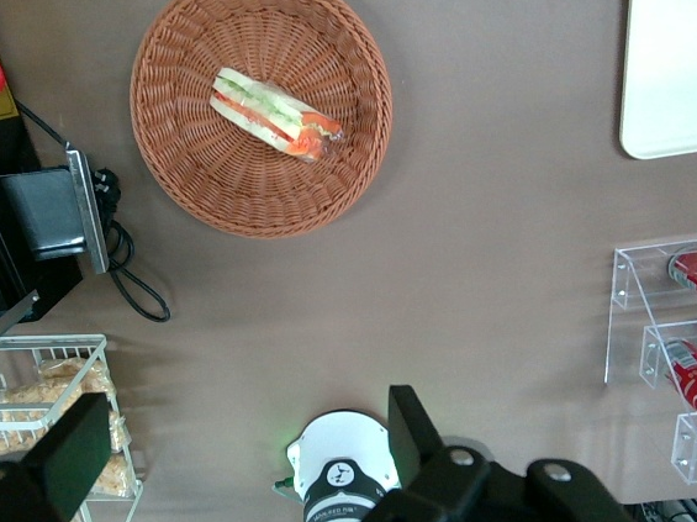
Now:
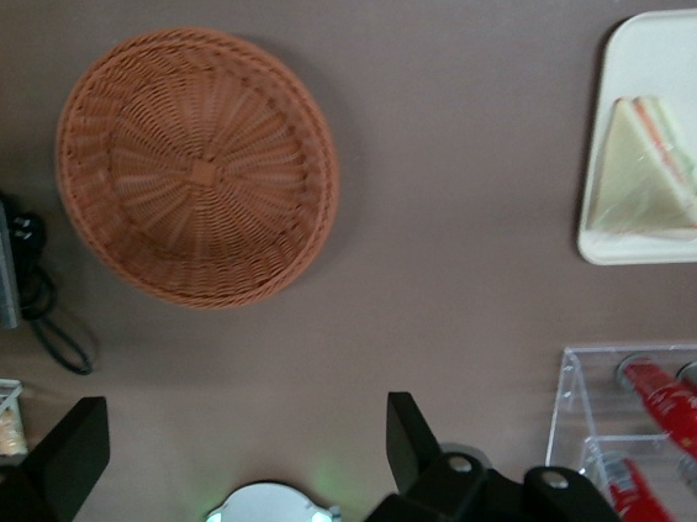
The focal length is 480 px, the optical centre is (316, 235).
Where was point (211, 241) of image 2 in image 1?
[274, 176]
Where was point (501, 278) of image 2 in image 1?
[549, 184]
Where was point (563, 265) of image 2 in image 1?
[607, 165]
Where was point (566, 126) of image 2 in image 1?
[601, 26]
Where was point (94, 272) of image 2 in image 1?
[166, 220]
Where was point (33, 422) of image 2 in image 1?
[118, 372]
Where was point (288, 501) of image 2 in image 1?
[361, 428]
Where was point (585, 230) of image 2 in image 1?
[626, 127]
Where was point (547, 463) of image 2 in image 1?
[606, 366]
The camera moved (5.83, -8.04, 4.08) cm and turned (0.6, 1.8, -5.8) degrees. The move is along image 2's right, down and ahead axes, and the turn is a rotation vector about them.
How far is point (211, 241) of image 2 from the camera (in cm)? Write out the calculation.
Same point in image 1: (274, 176)
Lens distortion: small
Corrected for the turn = (274, 176) rotated by (-0.6, -1.8, 5.8) degrees = (265, 176)
Disparity in y = 176 − 241 = -65 px
Pixels from centre = 176 − 235 = -59 px
Depth = (focal length × move down − pixels from centre × move ahead) / disparity = (480 × (-8.04) − (-59) × 4.08) / (-65) = (-3859.2 − (-240.72)) / (-65) = -3618.48 / (-65) = 55.7 cm
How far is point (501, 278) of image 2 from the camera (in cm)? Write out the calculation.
Same point in image 1: (549, 184)
Lens distortion: small
Corrected for the turn = (549, 184) rotated by (-0.6, -1.8, 5.8) degrees = (534, 212)
Disparity in y = 212 − 278 = -66 px
Pixels from centre = 212 − 235 = -23 px
Depth = (focal length × move down − pixels from centre × move ahead) / disparity = (480 × (-8.04) − (-23) × 4.08) / (-66) = (-3859.2 − (-93.84)) / (-66) = -3765.36 / (-66) = 57.1 cm
